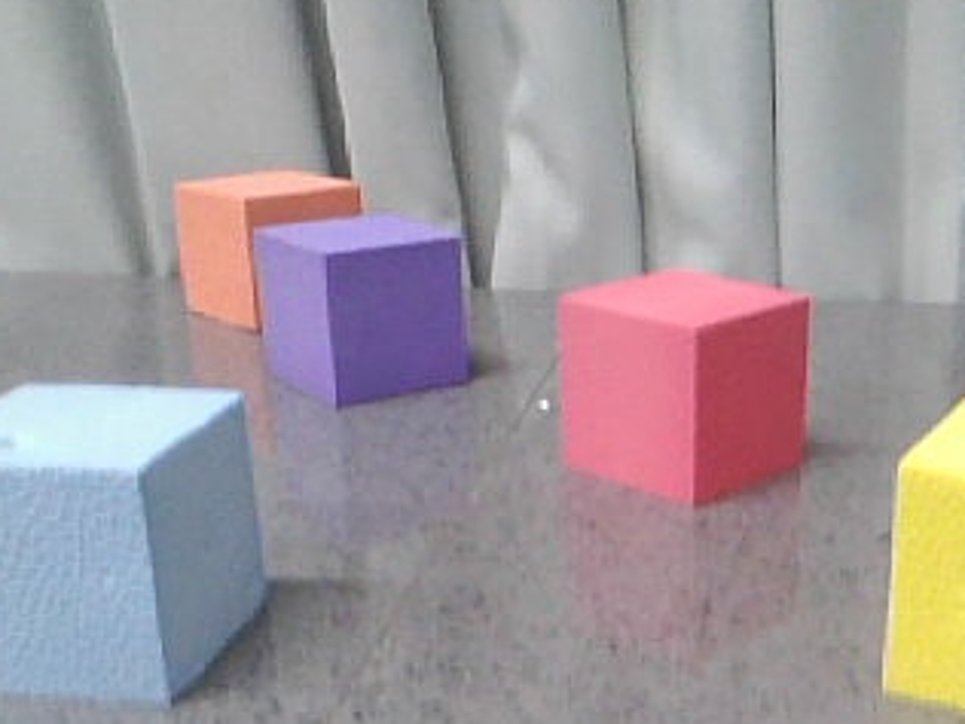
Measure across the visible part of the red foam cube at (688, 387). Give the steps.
Real span ≈ 8.2 cm
Edges: (563, 387), (804, 387)
Span in pixels = 804 − 563 = 241 px
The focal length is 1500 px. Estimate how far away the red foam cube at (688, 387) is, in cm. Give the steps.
Distance = focal length × real span / span in pixels = 1500 × 8.2 / 241 = 51.0 cm
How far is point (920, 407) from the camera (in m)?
0.594
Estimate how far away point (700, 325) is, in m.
0.470
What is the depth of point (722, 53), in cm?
72.4
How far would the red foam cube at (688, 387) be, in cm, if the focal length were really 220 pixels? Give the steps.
Distance = focal length × real span / span in pixels = 220 × 8.2 / 241 = 7.5 cm
